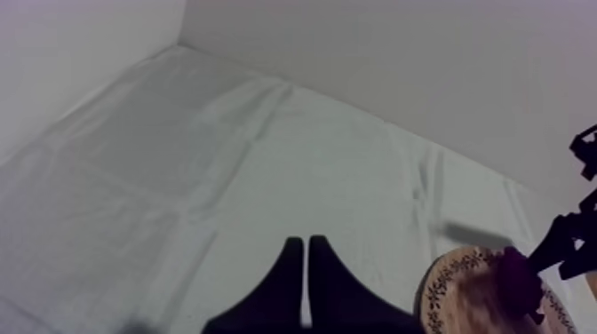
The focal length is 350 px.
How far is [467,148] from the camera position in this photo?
0.680 meters

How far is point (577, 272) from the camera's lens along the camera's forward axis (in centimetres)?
30.8

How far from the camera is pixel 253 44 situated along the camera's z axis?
0.652 m

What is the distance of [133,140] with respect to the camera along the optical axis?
0.419 meters

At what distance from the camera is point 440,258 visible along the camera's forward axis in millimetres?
411

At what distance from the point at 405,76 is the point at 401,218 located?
307 millimetres

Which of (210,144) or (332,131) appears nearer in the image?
(210,144)

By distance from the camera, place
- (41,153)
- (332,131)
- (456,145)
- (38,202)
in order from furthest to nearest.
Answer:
1. (456,145)
2. (332,131)
3. (41,153)
4. (38,202)

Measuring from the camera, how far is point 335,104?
662 mm

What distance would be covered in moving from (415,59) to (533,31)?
26.7 cm

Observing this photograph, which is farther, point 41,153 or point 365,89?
point 365,89

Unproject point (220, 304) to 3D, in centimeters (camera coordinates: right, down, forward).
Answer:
(-7.0, 12.1, 28.8)

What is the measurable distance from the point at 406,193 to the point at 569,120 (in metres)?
0.491

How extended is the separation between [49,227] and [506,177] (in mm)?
850

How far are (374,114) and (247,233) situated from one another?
41.7cm

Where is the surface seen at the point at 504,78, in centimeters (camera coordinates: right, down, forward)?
(41.8, -18.5, 59.0)

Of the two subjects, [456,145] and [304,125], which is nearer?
[304,125]

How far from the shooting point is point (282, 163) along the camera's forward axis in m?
0.473

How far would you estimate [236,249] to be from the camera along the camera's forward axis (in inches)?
13.49

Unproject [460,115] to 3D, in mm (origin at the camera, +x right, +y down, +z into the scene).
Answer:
(334, -111, 647)

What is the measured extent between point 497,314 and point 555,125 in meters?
0.506

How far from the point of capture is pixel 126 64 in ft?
1.754

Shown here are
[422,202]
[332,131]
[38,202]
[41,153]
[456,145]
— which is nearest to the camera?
[38,202]
